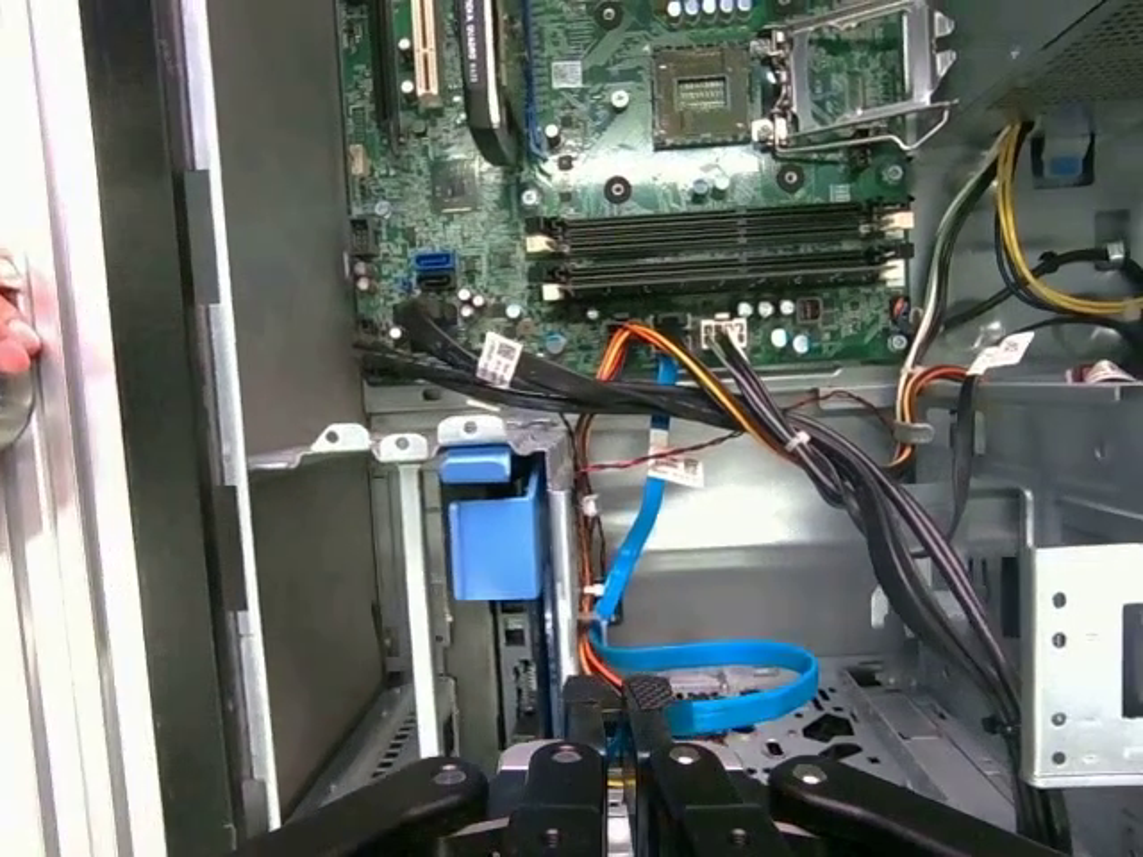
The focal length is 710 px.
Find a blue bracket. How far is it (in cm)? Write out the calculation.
Position in the image: (497, 554)
Opposite edges: (492, 447), (492, 599)
Size in the image = 599 − 447 = 152 px
True size ≈ 3.9 cm
Depth = focal length × true size ÷ size in the image = 710 × 3.9 ÷ 152 = 18.2 cm
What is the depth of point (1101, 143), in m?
0.31
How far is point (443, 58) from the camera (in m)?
0.31
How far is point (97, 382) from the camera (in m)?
0.35
